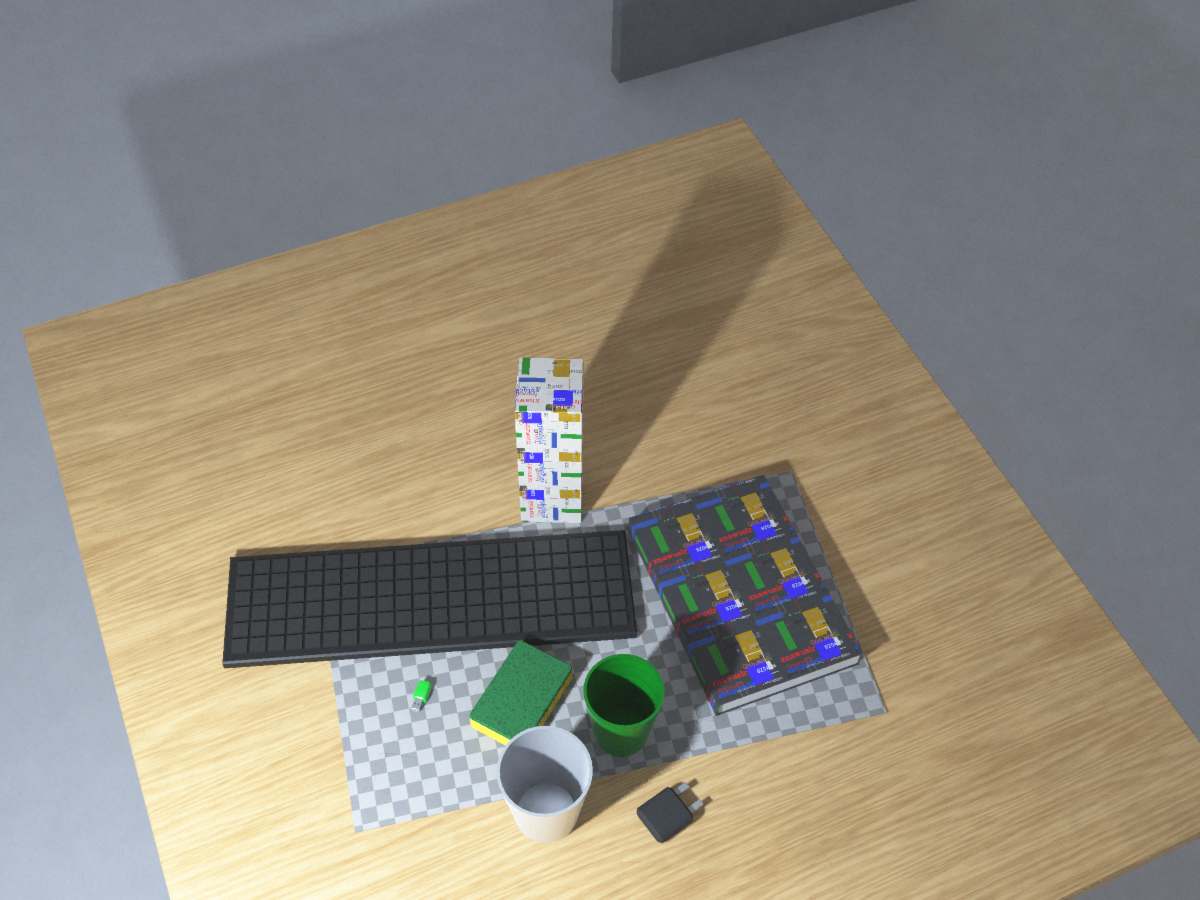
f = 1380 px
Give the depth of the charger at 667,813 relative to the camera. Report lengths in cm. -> 135 centimetres
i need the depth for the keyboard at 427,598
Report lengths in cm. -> 148 centimetres
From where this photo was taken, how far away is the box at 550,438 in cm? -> 143 centimetres
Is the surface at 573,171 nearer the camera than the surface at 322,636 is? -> no
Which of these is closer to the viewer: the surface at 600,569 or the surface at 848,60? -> the surface at 600,569
